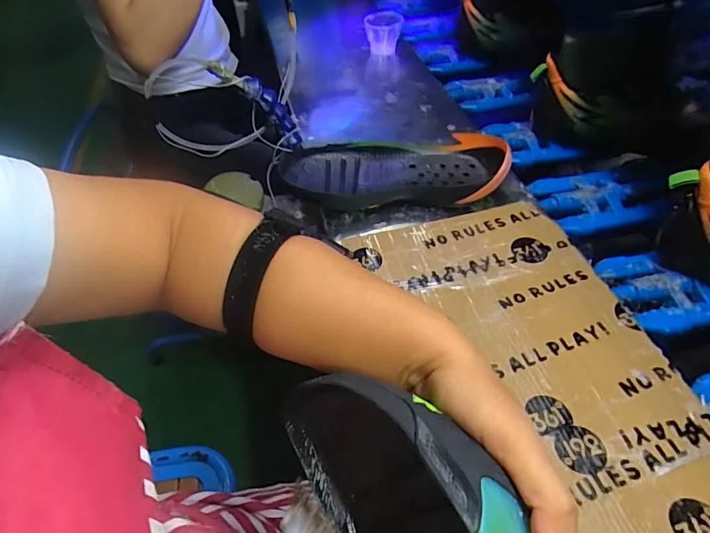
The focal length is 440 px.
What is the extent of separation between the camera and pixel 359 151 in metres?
0.550

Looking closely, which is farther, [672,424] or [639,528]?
[672,424]

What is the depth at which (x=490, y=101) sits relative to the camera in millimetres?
747

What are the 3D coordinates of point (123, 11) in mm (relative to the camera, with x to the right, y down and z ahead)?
(-303, -333, 552)

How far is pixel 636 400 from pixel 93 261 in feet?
1.291

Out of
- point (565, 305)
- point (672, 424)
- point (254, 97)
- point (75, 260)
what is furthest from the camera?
point (254, 97)

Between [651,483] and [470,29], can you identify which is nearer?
[651,483]

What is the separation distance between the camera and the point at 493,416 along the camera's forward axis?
0.669 ft

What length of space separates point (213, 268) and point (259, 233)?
0.112ft

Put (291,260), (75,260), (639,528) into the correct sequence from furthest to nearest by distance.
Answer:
(639,528), (291,260), (75,260)

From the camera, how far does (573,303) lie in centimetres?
42.2

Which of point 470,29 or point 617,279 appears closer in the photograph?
point 617,279

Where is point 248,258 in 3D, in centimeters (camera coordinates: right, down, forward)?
(-6.3, -0.5, 25.6)

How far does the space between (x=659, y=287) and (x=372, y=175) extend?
32.0cm

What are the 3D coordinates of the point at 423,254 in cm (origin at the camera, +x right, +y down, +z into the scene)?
(6.9, -1.2, 46.3)

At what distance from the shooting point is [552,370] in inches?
14.92

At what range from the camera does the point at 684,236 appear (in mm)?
464

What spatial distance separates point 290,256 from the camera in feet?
0.842

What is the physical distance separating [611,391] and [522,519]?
22.0cm

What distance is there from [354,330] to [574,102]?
52.5 centimetres

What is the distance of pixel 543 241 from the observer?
470 millimetres

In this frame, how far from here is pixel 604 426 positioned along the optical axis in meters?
0.347

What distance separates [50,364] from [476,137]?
0.481 m
